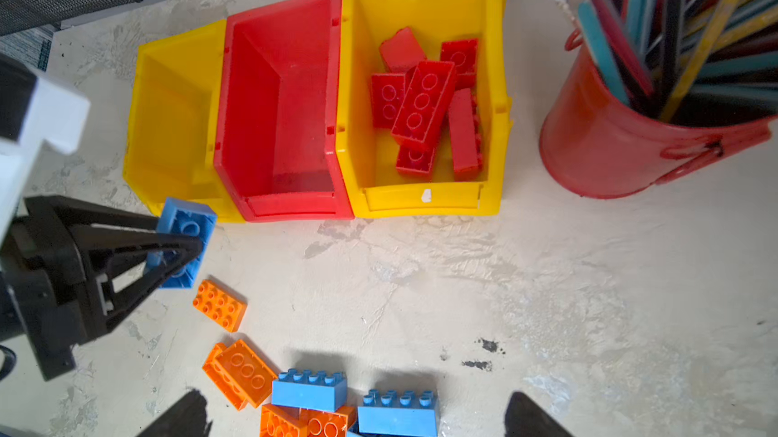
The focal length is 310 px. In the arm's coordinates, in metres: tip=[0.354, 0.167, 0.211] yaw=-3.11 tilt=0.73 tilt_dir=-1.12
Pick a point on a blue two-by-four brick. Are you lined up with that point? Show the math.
Blue two-by-four brick: at (311, 390)
Where the gripper would land, going straight down: (428, 343)
Gap right in the image ≈ -0.100 m
Gap up in the image ≈ -0.037 m
Image right, in the arm's axes = (cos(yaw), sin(yaw)) = (cos(-3.11), sin(-3.11)) = (-1.000, -0.032)
Image up, in the arm's axes = (-sin(yaw), cos(yaw)) = (0.032, -1.000)
Move = gap right × image right + gap up × image up = -0.100 × (-1.000, -0.032) + (-0.037) × (0.032, -1.000) = (0.099, 0.040) m
Target = tip + move = (0.354, 0.167) + (0.099, 0.040) = (0.453, 0.207) m
Distance to move = √(0.099² + 0.040²) = 0.107 m
Lined up (within 0.02 m)? 0.107 ≥ 0.02, so no
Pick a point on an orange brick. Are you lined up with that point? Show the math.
Orange brick: at (326, 424)
Where the gripper would land, going straight down: (428, 343)
Gap right in the image ≈ -0.091 m
Gap up in the image ≈ -0.065 m
Image right, in the arm's axes = (cos(yaw), sin(yaw)) = (cos(-3.11), sin(-3.11)) = (-1.000, -0.032)
Image up, in the arm's axes = (-sin(yaw), cos(yaw)) = (0.032, -1.000)
Move = gap right × image right + gap up × image up = -0.091 × (-1.000, -0.032) + (-0.065) × (0.032, -1.000) = (0.089, 0.068) m
Target = tip + move = (0.354, 0.167) + (0.089, 0.068) = (0.443, 0.235) m
Distance to move = √(0.089² + 0.068²) = 0.112 m
Lined up (within 0.02 m)? 0.112 ≥ 0.02, so no
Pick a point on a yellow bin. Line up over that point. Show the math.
Yellow bin: at (450, 7)
Where the gripper would land, going straight down: (428, 343)
Gap right in the image ≈ 0.038 m
Gap up in the image ≈ 0.264 m
Image right, in the arm's axes = (cos(yaw), sin(yaw)) = (cos(-3.11), sin(-3.11)) = (-1.000, -0.032)
Image up, in the arm's axes = (-sin(yaw), cos(yaw)) = (0.032, -1.000)
Move = gap right × image right + gap up × image up = 0.038 × (-1.000, -0.032) + 0.264 × (0.032, -1.000) = (-0.030, -0.265) m
Target = tip + move = (0.354, 0.167) + (-0.030, -0.265) = (0.324, -0.098) m
Distance to move = √((-0.030)² + (-0.265)²) = 0.267 m
Lined up to begin with (within 0.02 m)? 0.267 ≥ 0.02, so no
